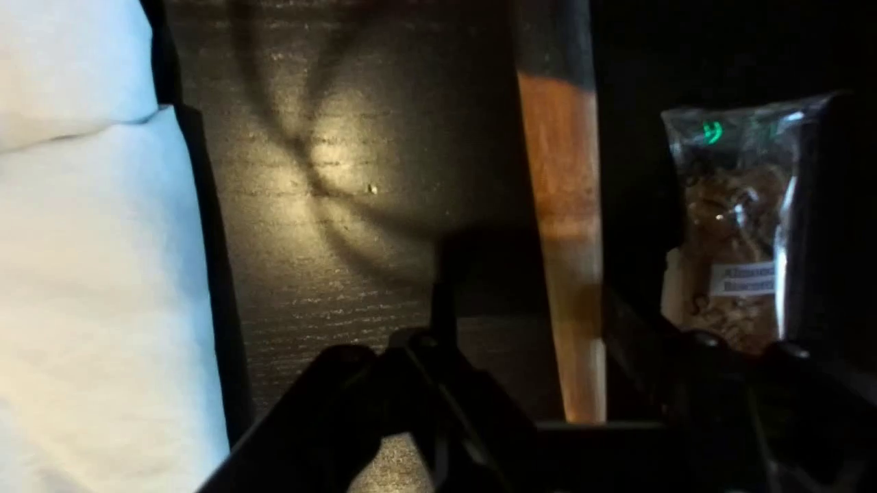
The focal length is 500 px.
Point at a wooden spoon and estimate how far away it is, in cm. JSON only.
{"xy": [565, 171], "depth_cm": 14.8}
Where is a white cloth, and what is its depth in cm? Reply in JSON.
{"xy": [103, 287], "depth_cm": 16.0}
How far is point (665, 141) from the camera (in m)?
0.159
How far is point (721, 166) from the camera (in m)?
0.150
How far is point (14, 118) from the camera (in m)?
0.149
